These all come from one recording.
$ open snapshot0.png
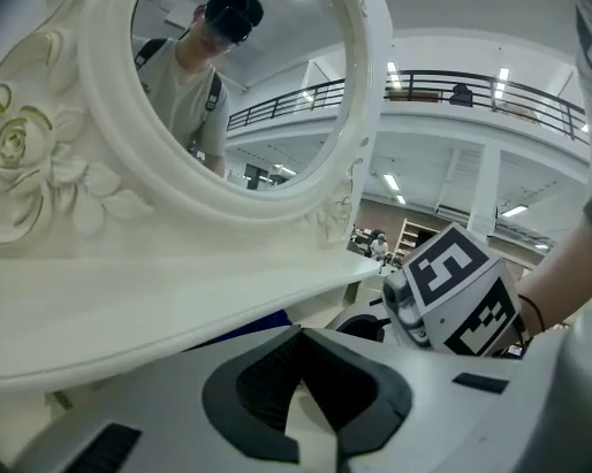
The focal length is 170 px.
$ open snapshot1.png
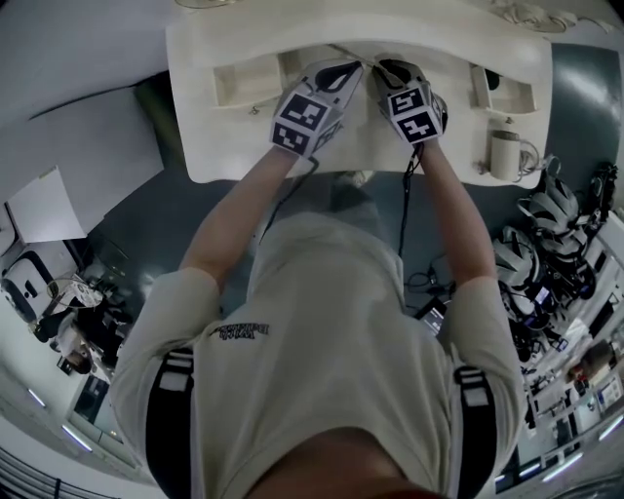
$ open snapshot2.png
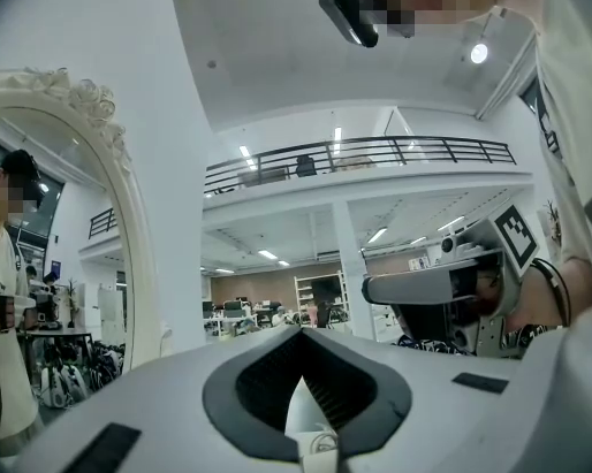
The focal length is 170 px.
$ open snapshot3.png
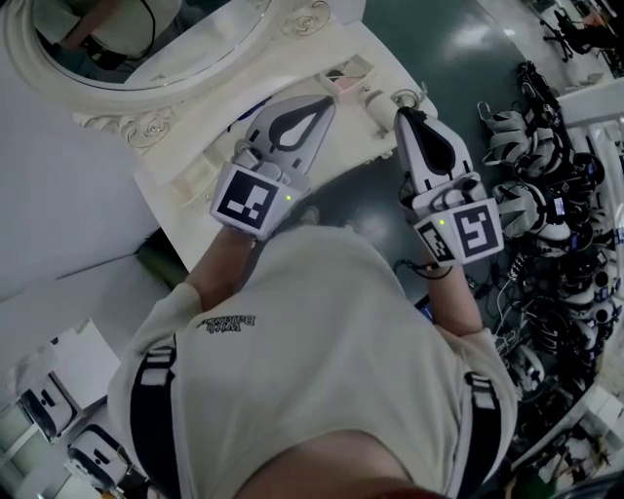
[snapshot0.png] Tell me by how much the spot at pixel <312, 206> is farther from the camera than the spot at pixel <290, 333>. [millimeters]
About 230 mm.
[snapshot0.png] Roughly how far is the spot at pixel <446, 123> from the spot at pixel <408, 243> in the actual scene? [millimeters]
Approximately 3873 mm.
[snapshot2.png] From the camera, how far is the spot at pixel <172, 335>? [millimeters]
Roughly 347 mm from the viewpoint.
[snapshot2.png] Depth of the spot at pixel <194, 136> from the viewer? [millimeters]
The camera is 604 mm from the spot at pixel <194, 136>.
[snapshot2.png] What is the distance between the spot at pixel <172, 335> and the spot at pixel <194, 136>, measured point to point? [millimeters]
Close to 715 mm.
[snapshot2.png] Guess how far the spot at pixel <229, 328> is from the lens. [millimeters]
Its depth is about 4857 mm.
